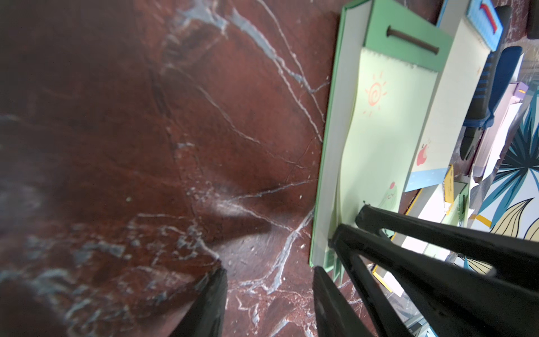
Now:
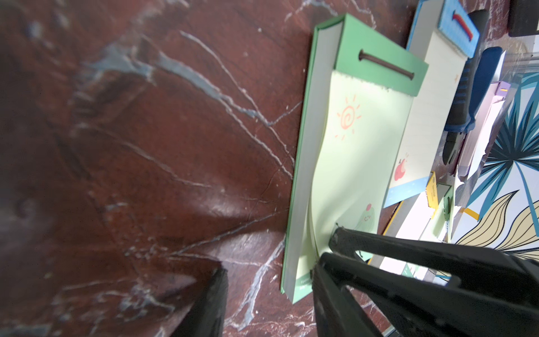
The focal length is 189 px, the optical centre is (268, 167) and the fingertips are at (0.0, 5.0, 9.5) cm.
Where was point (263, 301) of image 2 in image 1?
[290, 269]
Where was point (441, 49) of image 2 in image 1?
[467, 38]
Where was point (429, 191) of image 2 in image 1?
[447, 185]
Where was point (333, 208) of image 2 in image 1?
[360, 183]
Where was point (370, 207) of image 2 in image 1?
[393, 186]
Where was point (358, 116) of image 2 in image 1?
[384, 92]
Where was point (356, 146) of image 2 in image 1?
[382, 123]
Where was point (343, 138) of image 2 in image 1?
[370, 114]
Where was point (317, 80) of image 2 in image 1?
[346, 58]
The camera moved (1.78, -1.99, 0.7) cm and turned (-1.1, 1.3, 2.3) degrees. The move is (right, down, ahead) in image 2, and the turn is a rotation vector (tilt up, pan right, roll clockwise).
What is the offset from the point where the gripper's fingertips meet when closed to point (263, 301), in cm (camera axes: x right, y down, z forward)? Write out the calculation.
Match in image 1: (290, 269)
Lens distortion: small
Corrected for the turn = (290, 269) rotated by (1.1, -1.3, -2.3) degrees = (289, 263)
Parallax in y = 263 − 301 = -38 px
Pixels from centre = 263 − 167 = 96 px
Depth = (focal length × move down − pixels from centre × move ahead) / parallax = (189 × (-1.99) − 96 × 0.7) / (-38) = (-376.11 − 67.2) / (-38) = -443.31 / (-38) = 11.7 cm
Right of the camera ≈ -0.3 cm
Down from the camera ≈ 7.8 cm
Offset = (right, down, depth) − fingertips = (-0.3, 7.8, 11.7) − (0.0, 5.0, 9.5) = (-0.3, 2.8, 2.2) cm
Would closing now pinch that exact spot? no
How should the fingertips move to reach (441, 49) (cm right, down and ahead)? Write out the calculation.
Match in image 1: (467, 38)
Lens distortion: small
Corrected for the turn = (467, 38) rotated by (1.1, -1.3, -2.3) degrees = (455, 28)
Parallax in y = 28 − 49 = -21 px
Pixels from centre = 28 − 167 = -139 px
Depth = (focal length × move down − pixels from centre × move ahead) / parallax = (189 × (-1.99) − (-139) × 0.7) / (-21) = (-376.11 − (-97.3)) / (-21) = -278.81 / (-21) = 13.3 cm
Right of the camera ≈ 12.2 cm
Down from the camera ≈ -7.9 cm
Offset = (right, down, depth) − fingertips = (12.2, -7.9, 13.3) − (0.0, 5.0, 9.5) = (12.2, -12.9, 3.8) cm
Would closing now pinch that exact spot? no
